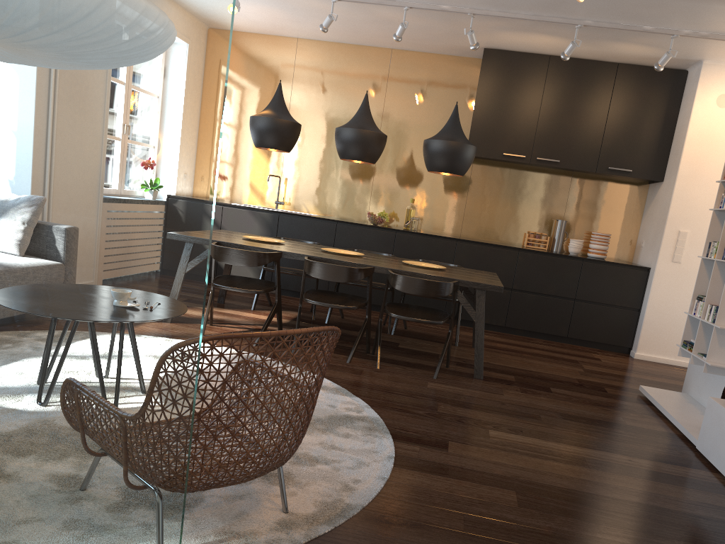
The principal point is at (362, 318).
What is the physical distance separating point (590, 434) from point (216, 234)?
126 inches

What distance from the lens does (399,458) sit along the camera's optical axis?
2838 millimetres

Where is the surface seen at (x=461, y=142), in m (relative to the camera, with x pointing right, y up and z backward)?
(0.73, 1.31, -4.62)

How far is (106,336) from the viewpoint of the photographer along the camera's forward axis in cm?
97

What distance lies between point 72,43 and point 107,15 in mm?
67

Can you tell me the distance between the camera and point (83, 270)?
3.15 ft

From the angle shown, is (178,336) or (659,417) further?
(659,417)

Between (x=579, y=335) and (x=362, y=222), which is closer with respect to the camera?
(x=579, y=335)

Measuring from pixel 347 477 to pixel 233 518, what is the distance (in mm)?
587

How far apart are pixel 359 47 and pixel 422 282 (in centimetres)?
392

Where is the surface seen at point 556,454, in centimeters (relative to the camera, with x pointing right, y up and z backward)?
(99, -69, -318)

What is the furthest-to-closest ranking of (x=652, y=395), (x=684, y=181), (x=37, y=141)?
(x=684, y=181)
(x=652, y=395)
(x=37, y=141)

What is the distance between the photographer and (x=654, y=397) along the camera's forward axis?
14.5ft

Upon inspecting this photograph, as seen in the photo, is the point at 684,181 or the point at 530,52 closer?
the point at 684,181

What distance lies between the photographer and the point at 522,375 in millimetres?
4773

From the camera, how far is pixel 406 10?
18.0 feet

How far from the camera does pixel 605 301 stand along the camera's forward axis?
20.5 ft

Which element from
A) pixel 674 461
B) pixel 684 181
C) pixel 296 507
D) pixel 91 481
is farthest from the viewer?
pixel 684 181

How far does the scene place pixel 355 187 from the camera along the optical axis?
7152 mm

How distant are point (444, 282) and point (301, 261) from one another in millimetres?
2810

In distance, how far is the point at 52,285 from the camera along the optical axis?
3.19 feet

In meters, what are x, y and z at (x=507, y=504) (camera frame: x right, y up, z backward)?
(0.59, -0.75, -2.53)

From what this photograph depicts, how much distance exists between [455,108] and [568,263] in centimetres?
227
